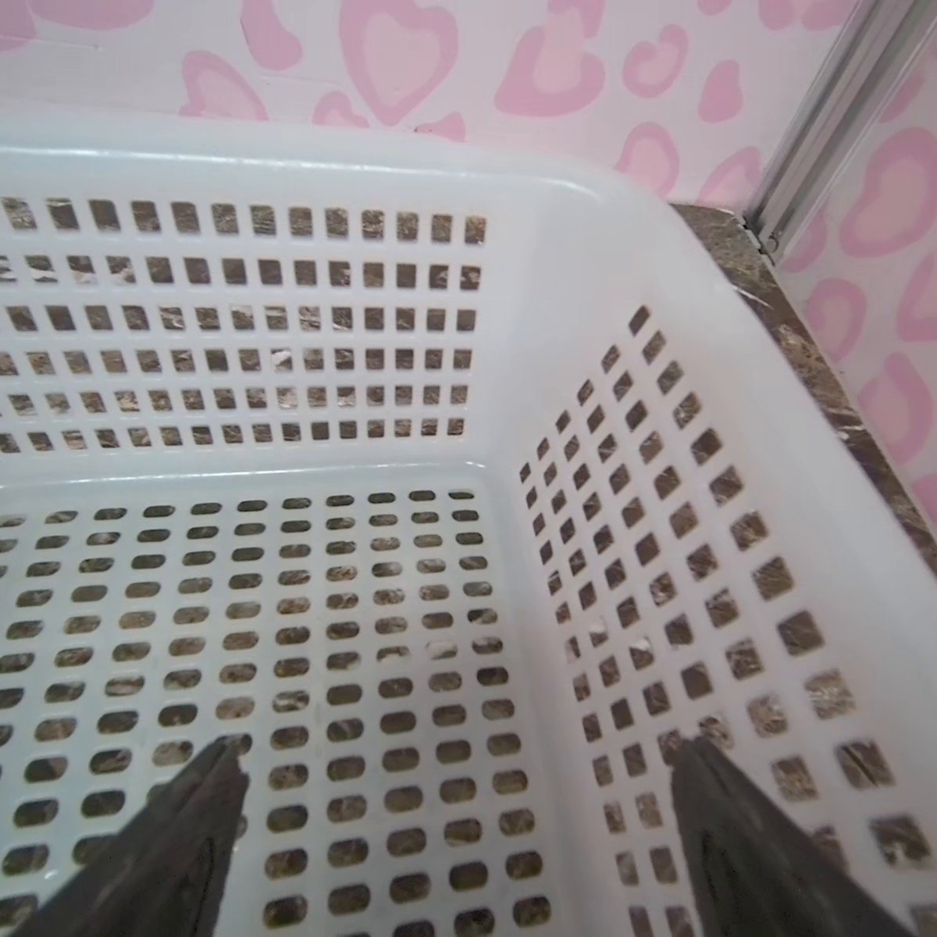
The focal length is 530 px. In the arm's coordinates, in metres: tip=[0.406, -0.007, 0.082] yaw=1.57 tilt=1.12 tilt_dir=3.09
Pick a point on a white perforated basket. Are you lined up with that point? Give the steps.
White perforated basket: pixel (318, 443)
Where the gripper would land, going straight down: (423, 816)
Gap right in the image ≈ -0.044 m
Gap up in the image ≈ 0.113 m
Image right, in the arm's axes = (cos(yaw), sin(yaw)) = (cos(1.57), sin(1.57)) = (0.001, 1.000)
Image up, in the arm's axes = (-sin(yaw), cos(yaw)) = (-1.000, 0.001)
Move = gap right × image right + gap up × image up = -0.044 × (0.001, 1.000) + 0.113 × (-1.000, 0.001) = (-0.113, -0.044) m
Goal = tip + move = (0.406, -0.007) + (-0.113, -0.044) = (0.293, -0.051) m
Length of the move = √((-0.113)² + (-0.044)²) = 0.121 m
Lined up (within 0.02 m)? 0.121 ≥ 0.02, so no
